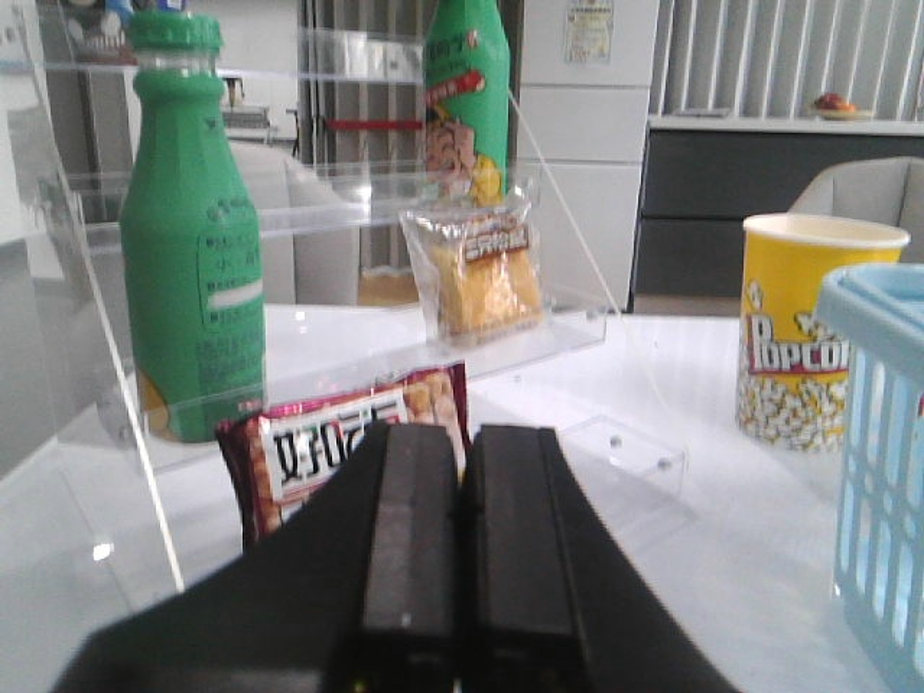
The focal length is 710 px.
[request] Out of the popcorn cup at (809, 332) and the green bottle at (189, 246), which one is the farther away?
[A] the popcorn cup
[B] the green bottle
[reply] A
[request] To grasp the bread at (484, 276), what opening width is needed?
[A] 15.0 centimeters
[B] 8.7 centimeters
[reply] B
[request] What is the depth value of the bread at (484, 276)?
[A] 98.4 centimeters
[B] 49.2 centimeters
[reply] B
